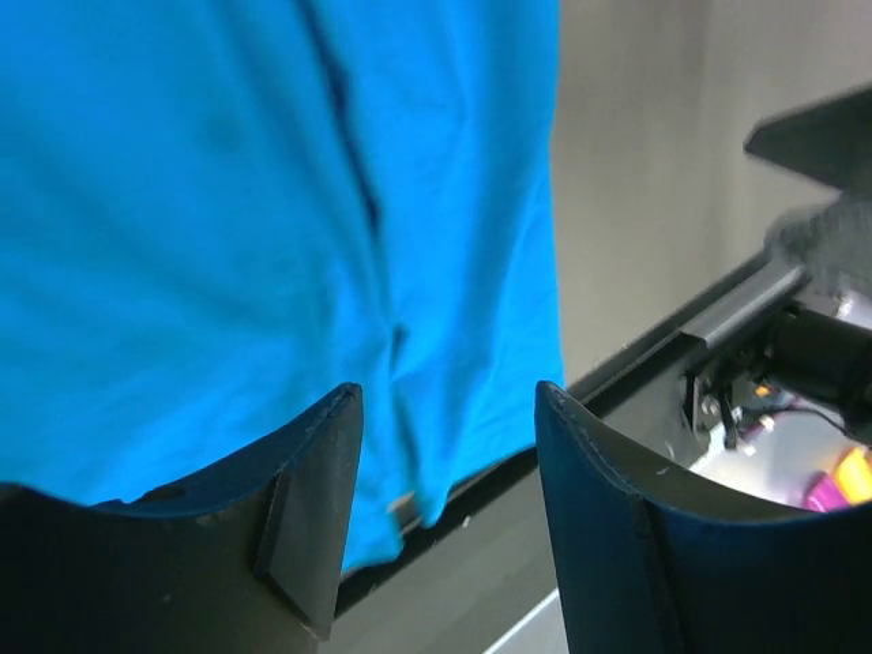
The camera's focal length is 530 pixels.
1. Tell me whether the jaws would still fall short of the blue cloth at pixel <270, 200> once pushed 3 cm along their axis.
yes
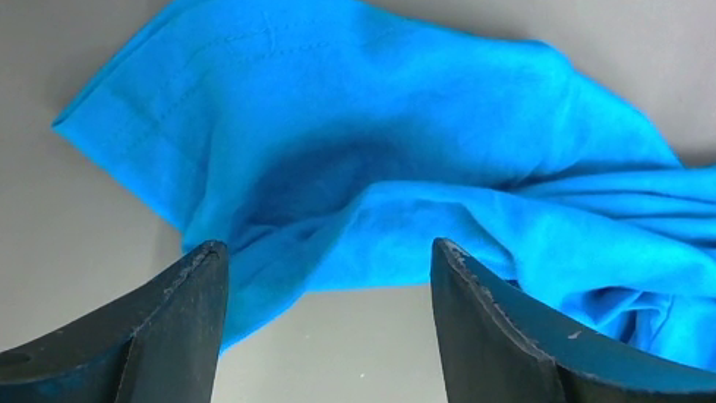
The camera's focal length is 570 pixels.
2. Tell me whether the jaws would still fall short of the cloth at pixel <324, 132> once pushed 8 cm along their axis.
no
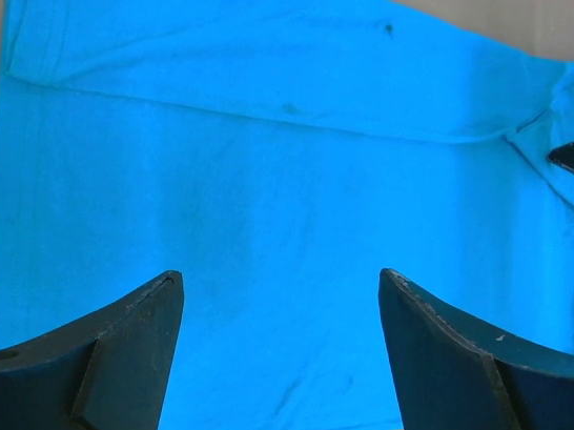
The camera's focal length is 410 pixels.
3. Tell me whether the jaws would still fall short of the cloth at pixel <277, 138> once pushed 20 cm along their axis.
no
